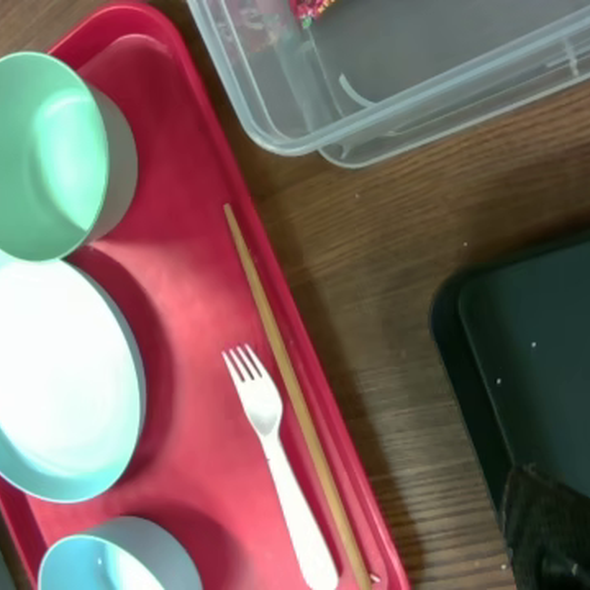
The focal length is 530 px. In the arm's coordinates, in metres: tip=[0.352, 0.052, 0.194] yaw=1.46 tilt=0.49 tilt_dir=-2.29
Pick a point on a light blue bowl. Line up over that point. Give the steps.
Light blue bowl: pixel (45, 374)
Where the gripper would land: (403, 304)
Error right in the image ~ -0.249 m
Error up in the image ~ -0.070 m
Image right, in the arm's axes = (cos(yaw), sin(yaw)) = (cos(1.46), sin(1.46)) = (0.111, 0.994)
Image up, in the arm's axes = (-sin(yaw), cos(yaw)) = (-0.994, 0.111)
Move = error right * image right + error up * image up = -0.249 * (0.111, 0.994) + (-0.070) * (-0.994, 0.111) = (0.042, -0.255) m
Target = tip + move = (0.352, 0.052) + (0.042, -0.255) = (0.394, -0.203) m
Length of the move = sqrt(0.042**2 + (-0.255)**2) = 0.258 m
Lined up before moving (within 0.02 m)? 0.258 >= 0.02, so no
